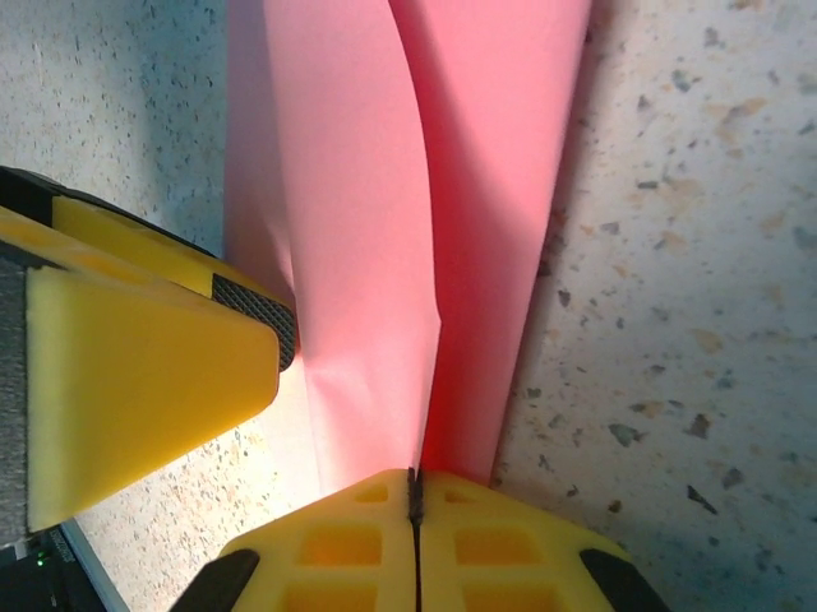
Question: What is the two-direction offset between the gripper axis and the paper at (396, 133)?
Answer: 4 mm to the left, 61 mm up

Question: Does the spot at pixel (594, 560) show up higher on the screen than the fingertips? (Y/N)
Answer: N

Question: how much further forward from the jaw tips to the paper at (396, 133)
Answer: 25 mm

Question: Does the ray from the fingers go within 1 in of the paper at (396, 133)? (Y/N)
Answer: N

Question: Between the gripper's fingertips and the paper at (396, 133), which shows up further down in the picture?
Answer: the gripper's fingertips

